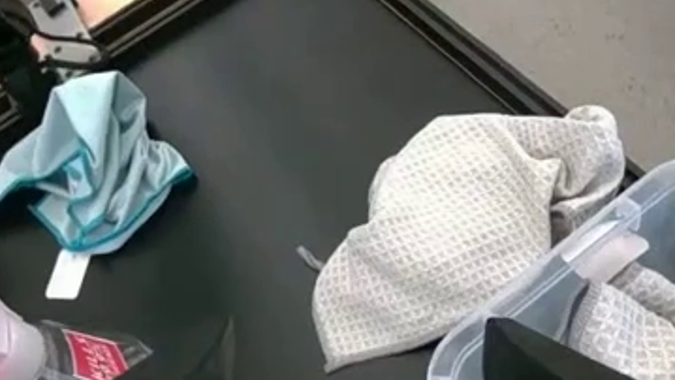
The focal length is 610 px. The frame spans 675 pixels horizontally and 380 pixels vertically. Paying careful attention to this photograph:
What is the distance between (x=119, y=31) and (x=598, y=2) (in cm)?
148.2

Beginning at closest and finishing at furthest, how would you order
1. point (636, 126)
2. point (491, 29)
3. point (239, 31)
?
1. point (239, 31)
2. point (636, 126)
3. point (491, 29)

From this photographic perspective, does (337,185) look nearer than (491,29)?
Yes

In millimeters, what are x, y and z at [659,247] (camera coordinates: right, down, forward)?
(170, 31, 329)

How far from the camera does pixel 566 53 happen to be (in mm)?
1696

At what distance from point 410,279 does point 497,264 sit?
5.9 centimetres

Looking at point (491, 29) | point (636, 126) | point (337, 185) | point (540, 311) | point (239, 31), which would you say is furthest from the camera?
point (491, 29)

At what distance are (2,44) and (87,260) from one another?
24.8 cm

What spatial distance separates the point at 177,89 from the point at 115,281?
8.82 inches

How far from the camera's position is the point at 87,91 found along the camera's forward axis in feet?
1.79

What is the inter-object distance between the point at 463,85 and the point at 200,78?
0.901 feet

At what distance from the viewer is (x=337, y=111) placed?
1.877 ft

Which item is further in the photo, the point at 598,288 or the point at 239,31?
the point at 239,31

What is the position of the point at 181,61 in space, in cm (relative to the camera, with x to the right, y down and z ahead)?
(-17.3, -14.0, 67.0)

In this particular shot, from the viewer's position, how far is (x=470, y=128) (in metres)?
0.48

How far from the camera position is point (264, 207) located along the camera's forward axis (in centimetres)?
53.2

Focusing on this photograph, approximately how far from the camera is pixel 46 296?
1.758ft

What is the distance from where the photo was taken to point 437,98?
55.1 cm

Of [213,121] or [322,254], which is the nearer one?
[322,254]

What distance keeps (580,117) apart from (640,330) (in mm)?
190

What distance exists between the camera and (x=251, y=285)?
1.609ft

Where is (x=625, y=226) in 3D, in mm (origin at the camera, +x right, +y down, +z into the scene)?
(139, 18, 300)

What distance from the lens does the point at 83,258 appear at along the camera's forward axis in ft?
1.80
